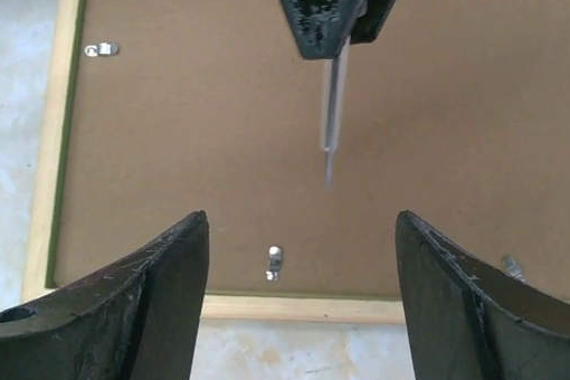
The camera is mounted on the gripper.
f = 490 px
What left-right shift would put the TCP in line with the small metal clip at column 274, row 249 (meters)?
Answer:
Maybe 0.024 m to the left.
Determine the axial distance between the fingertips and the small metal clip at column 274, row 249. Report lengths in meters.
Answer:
Something like 0.088 m.
